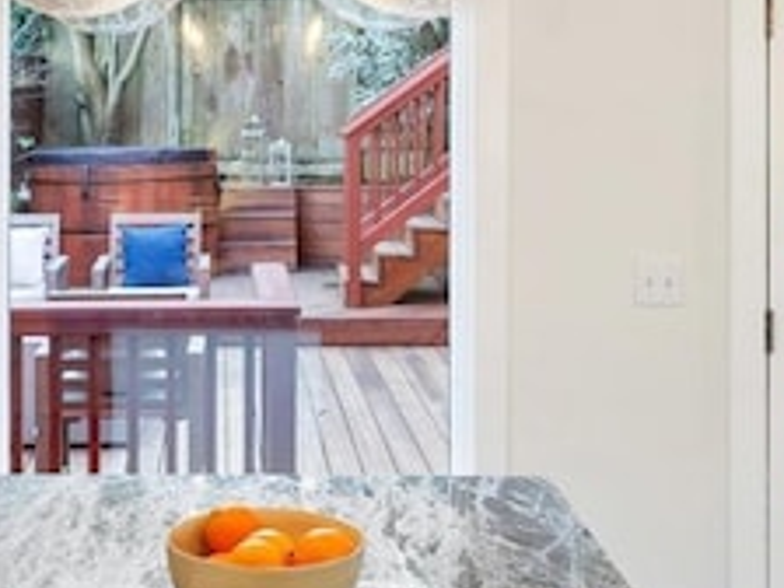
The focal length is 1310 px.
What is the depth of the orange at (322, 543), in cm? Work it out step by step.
Opposite edges: (294, 547), (359, 541)
True size ≈ 8.4 cm
Size in pixels = sqrt((359 - 294)^2 + (547 - 541)^2) = 65 px
Depth = focal length * true size / size in pixels = 1310 * 8.4 / 65 = 169.3 cm
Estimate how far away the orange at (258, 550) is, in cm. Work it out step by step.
Opposite edges: (221, 554), (297, 557)
True size ≈ 9.6 cm
Size in pixels = sqrt((297 - 221)^2 + (557 - 554)^2) = 76 px
Depth = focal length * true size / size in pixels = 1310 * 9.6 / 76 = 165.5 cm
